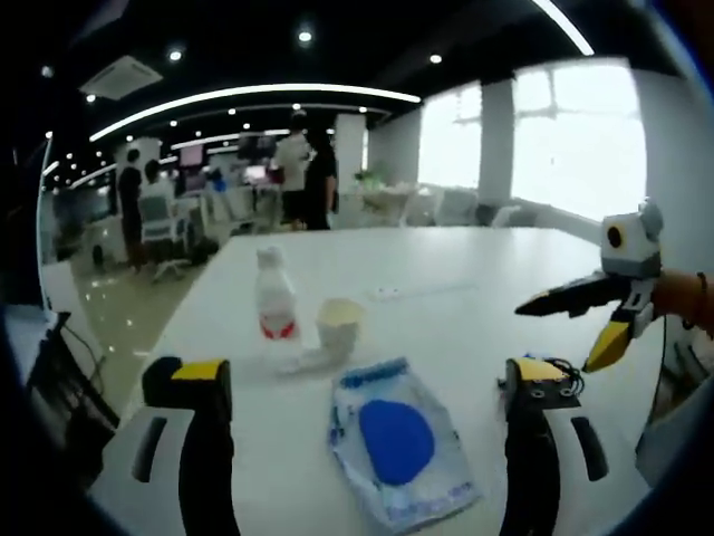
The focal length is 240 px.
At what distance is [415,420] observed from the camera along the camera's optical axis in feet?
0.712

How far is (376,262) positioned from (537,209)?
2.411 m

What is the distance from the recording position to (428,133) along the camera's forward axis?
3881 millimetres

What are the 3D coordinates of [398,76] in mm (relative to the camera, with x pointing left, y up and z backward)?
(-527, 3038, -2993)

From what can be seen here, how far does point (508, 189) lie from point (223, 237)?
3861mm

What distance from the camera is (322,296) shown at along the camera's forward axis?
1.641 feet

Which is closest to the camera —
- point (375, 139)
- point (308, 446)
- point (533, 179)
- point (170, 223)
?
point (308, 446)

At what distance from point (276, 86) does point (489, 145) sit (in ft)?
11.043

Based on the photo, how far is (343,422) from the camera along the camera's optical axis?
217 millimetres

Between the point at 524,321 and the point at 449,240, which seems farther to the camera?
the point at 449,240

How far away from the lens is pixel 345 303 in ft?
1.094

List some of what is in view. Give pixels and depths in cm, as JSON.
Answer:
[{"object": "white table", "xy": [469, 279], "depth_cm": 59.6}, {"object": "small cream paper cup", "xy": [338, 326], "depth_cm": 28.4}]

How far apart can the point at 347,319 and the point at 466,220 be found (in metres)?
2.476

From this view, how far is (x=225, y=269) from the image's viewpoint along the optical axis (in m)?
0.605

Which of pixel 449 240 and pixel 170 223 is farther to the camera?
pixel 170 223

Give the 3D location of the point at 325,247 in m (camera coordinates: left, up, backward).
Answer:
(0.145, 0.050, -0.818)

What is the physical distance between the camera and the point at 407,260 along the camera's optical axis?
2.372ft

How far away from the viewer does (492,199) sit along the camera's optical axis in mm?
2729
